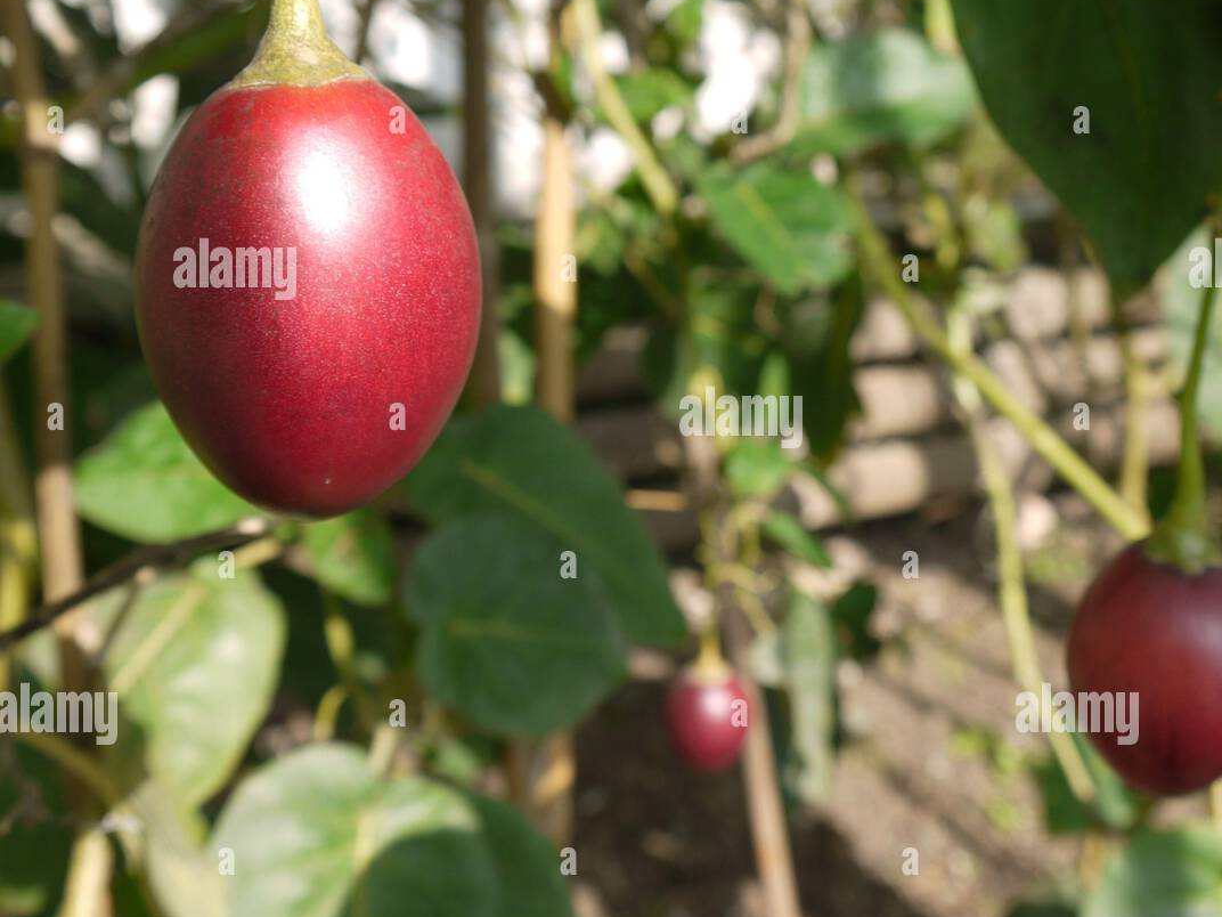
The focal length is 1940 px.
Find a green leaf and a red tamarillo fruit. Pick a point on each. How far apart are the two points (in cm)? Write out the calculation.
Green leaf: pixel (387, 877), depth ≈ 50.5 cm
Red tamarillo fruit: pixel (1172, 668), depth ≈ 42.2 cm
Gap across the image ≈ 19.6 cm
Depth gap = 50.5 - 42.2 = 8.3 cm
Straight-line distance = √(gap across the image² + depth gap²) = √(19.6² + 8.3²) = 21.3 cm
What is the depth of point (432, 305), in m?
0.322
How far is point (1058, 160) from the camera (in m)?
0.426
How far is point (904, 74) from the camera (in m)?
0.678
